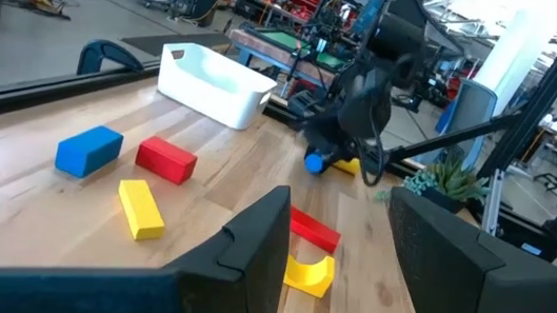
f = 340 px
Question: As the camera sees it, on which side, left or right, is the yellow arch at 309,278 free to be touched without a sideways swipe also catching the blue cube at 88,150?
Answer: right

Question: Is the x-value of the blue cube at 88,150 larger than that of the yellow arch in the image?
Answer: no

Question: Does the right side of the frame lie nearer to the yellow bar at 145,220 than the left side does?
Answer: no

